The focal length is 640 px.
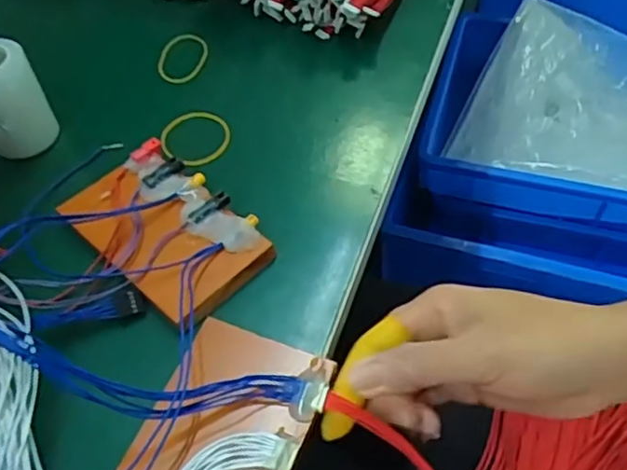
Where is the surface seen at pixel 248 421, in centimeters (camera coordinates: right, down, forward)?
(-3.2, 9.1, 31.4)

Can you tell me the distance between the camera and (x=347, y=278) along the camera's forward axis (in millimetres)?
364

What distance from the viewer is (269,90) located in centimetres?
47.9

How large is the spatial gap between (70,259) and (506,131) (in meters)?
0.592

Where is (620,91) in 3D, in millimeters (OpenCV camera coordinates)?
(386, -180, 803)

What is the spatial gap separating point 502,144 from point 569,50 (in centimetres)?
14.8

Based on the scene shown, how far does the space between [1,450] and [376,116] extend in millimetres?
296

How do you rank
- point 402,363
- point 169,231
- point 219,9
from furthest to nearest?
point 219,9, point 169,231, point 402,363

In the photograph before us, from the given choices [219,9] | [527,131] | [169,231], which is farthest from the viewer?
[527,131]

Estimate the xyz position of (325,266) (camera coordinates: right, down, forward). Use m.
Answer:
(0.007, 0.018, 0.370)

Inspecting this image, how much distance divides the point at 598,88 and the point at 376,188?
53.7cm

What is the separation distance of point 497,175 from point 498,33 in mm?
251

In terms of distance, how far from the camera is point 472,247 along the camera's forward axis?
2.370 feet

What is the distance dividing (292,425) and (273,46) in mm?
317

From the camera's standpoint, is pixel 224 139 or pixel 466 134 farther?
pixel 466 134

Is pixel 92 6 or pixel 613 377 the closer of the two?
pixel 613 377

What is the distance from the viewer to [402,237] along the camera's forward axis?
73.8 cm

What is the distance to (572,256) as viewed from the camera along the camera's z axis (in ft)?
2.599

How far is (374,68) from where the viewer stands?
18.84 inches

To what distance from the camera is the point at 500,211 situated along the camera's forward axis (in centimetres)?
78.0

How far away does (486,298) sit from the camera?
0.324 metres

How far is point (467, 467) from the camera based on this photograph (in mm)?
459

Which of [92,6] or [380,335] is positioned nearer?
[380,335]
